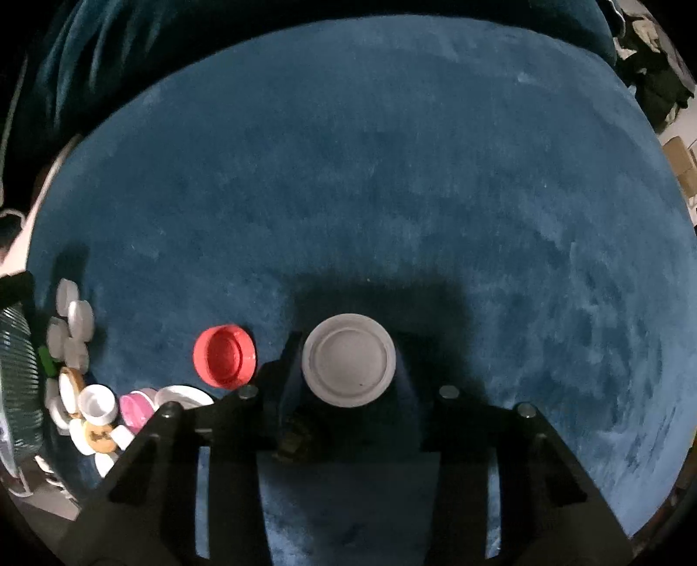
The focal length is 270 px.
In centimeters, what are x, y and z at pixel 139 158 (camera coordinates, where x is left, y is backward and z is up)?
(18.8, -16.8, 11.1)

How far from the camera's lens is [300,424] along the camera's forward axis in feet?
0.344

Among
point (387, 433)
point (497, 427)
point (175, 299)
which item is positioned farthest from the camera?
point (175, 299)

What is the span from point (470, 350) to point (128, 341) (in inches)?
7.86

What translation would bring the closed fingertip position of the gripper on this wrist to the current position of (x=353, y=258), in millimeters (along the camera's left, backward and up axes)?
(-3, -2, 48)

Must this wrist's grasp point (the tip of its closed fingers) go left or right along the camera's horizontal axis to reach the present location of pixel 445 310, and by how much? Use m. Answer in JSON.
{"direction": "right", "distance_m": 0.047}

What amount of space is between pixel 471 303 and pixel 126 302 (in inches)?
8.22

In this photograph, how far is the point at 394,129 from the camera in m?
0.152

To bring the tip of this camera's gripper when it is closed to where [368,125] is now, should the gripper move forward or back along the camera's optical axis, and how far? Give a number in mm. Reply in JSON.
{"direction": "forward", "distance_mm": 24}

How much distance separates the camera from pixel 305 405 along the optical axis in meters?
0.115

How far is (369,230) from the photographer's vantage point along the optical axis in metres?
0.135

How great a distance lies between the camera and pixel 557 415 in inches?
4.06

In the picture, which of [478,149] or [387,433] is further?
[478,149]

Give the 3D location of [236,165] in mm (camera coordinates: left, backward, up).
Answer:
(72, -152, 75)

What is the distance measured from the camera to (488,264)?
5.01 inches

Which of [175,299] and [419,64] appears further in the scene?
[419,64]

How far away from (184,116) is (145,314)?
17.8cm

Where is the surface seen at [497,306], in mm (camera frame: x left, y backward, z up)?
(-78, -122, -13)

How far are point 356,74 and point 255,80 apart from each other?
9.0 centimetres

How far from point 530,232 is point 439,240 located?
2.44 inches

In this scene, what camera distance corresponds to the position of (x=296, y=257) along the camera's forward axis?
13.3 centimetres

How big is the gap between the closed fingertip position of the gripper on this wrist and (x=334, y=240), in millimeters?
58

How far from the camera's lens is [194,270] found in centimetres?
13.5

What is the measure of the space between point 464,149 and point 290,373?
162mm

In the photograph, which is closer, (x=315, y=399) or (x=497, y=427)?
(x=497, y=427)

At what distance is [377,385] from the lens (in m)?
0.102

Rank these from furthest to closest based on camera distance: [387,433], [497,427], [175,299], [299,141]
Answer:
[299,141], [175,299], [387,433], [497,427]
